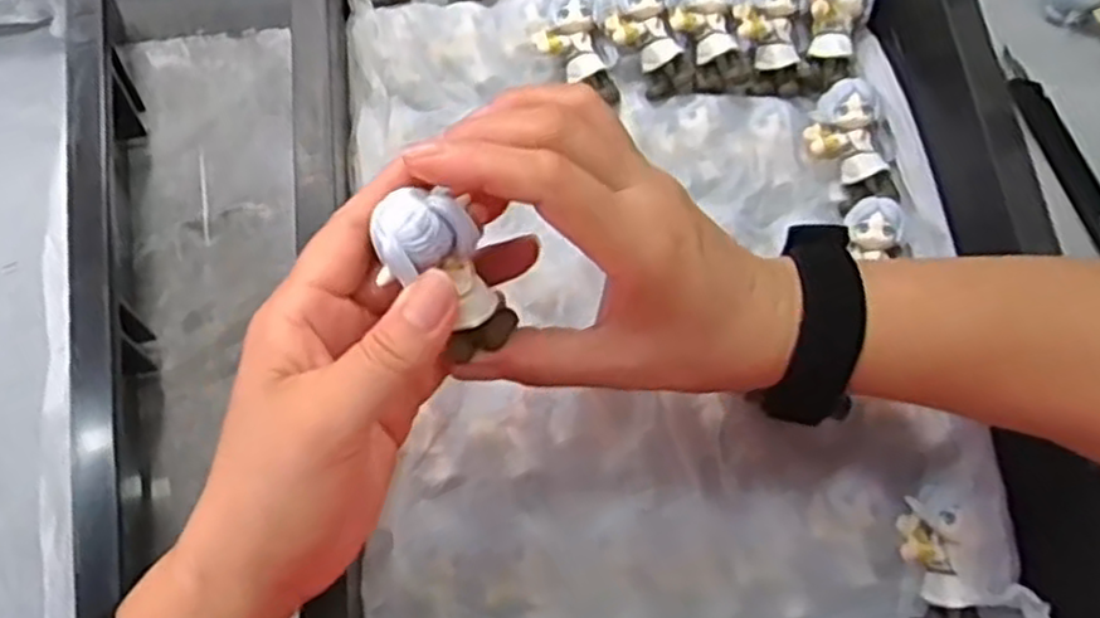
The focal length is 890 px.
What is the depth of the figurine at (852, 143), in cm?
44.4
